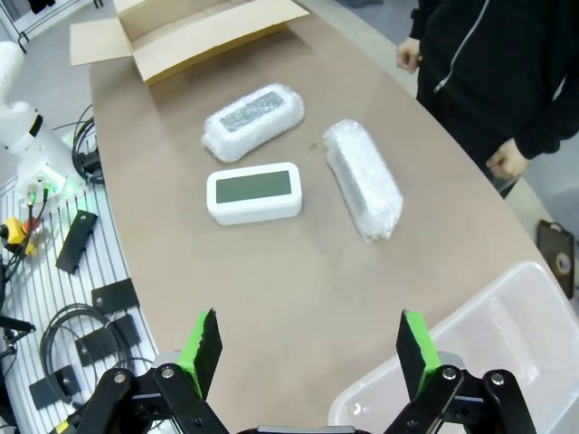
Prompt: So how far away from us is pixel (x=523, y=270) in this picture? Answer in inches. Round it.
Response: 13

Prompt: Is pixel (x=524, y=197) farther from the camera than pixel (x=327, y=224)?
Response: Yes.

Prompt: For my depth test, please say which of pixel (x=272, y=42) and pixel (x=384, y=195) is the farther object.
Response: pixel (x=272, y=42)

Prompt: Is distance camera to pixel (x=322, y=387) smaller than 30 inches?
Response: Yes.

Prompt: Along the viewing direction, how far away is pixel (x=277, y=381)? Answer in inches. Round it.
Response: 14

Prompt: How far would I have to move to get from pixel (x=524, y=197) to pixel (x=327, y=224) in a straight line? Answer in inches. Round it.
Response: 48

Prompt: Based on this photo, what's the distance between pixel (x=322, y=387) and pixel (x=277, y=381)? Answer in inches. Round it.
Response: 2

